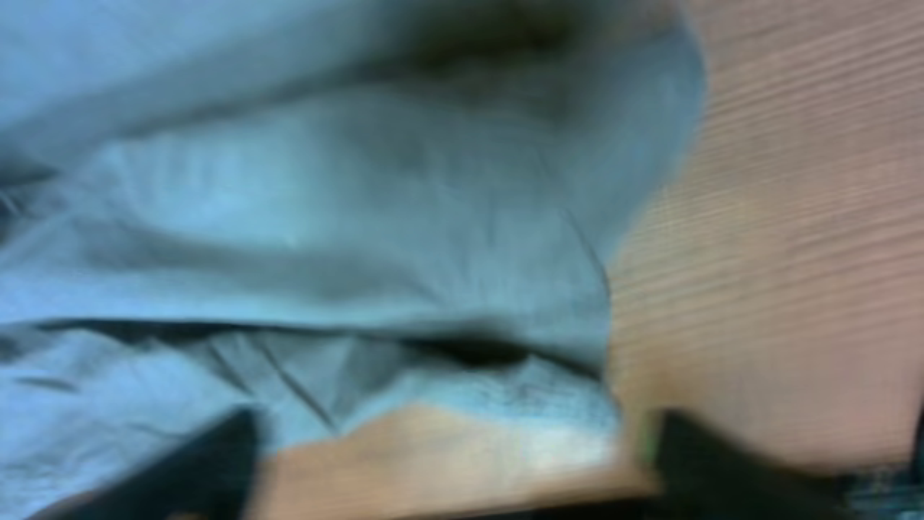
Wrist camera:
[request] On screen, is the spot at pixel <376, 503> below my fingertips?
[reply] yes
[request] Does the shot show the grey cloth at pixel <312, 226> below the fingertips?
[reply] no
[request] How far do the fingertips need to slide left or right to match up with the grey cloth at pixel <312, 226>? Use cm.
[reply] left by 6.4
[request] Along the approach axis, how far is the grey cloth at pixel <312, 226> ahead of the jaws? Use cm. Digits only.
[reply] 12.0
